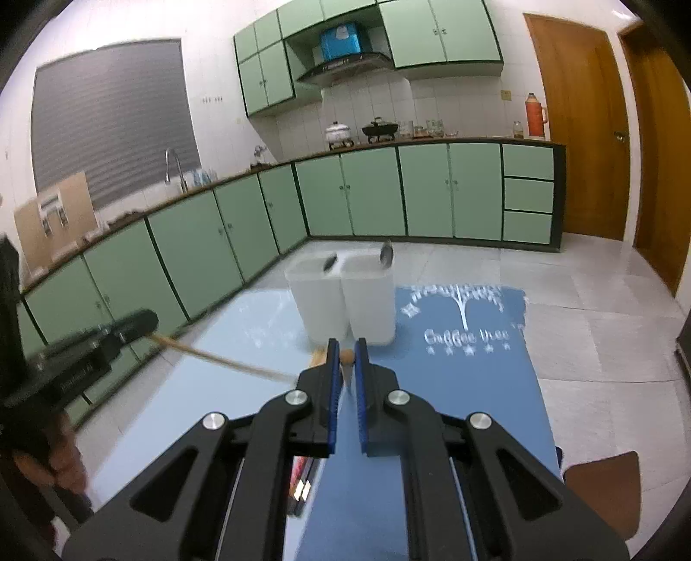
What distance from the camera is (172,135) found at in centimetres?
154.2

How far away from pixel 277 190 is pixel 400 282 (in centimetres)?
124.5

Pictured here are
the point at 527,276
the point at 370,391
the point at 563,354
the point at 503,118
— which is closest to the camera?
the point at 370,391

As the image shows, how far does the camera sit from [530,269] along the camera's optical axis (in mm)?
1361

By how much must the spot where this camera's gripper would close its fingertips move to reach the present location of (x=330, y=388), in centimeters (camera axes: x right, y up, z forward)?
(-0.7, -0.1, -4.1)

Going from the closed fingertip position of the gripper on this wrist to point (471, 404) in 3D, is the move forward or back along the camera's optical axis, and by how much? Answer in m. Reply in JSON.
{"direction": "forward", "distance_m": 0.133}

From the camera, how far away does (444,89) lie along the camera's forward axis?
165.7 cm

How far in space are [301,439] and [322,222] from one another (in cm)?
231.9

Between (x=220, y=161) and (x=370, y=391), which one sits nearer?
(x=370, y=391)

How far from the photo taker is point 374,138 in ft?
6.395

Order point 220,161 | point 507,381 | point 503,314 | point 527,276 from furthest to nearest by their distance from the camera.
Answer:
point 220,161
point 527,276
point 503,314
point 507,381

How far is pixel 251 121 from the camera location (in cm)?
221.7

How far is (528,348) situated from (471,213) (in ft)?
3.569

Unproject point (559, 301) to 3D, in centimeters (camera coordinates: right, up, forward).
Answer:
(111.3, -10.3, 105.4)

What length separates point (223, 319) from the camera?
0.520m

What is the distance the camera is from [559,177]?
1201mm

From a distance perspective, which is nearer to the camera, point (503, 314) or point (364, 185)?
point (503, 314)

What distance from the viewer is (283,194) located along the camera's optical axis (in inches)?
81.92

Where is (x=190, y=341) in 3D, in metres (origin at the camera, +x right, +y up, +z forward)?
(-0.925, -0.348, 1.340)

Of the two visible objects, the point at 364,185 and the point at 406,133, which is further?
the point at 364,185

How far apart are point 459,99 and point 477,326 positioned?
215.2cm

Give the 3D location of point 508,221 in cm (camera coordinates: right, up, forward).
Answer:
(111.1, 42.2, 154.9)

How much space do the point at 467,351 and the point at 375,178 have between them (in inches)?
69.43

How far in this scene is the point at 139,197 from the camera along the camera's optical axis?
1.420 metres

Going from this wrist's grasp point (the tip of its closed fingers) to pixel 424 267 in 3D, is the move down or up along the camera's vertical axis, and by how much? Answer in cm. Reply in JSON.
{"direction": "up", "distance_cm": 13.2}

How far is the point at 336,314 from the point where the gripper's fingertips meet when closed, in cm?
25.6

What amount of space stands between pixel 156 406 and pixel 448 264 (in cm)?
164.4
